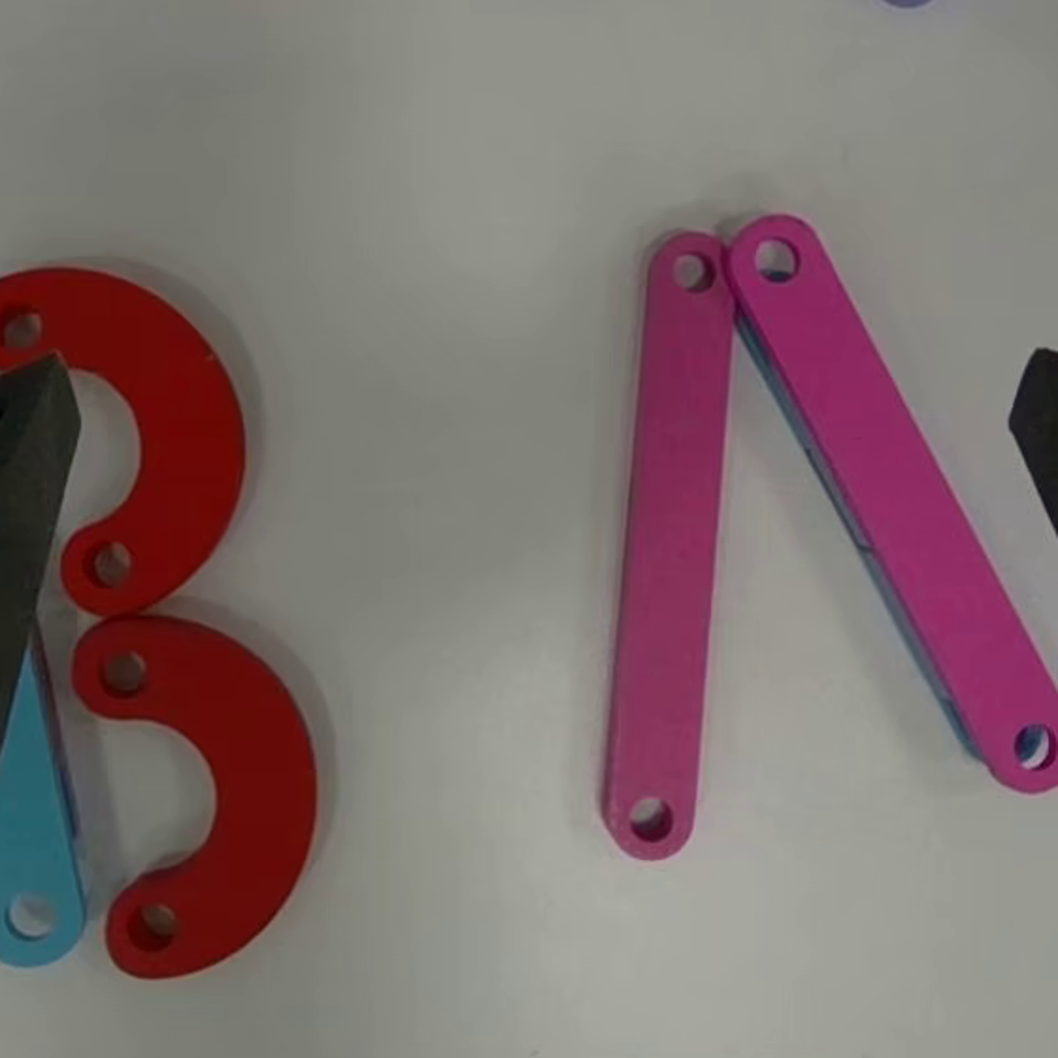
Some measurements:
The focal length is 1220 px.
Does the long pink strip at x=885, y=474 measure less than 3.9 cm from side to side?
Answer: Yes.
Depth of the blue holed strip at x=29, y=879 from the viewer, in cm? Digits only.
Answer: 23.4
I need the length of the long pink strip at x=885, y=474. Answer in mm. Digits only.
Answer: 130
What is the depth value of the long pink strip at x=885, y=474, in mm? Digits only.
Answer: 249
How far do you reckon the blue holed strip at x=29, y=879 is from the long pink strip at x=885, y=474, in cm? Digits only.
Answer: 18.8
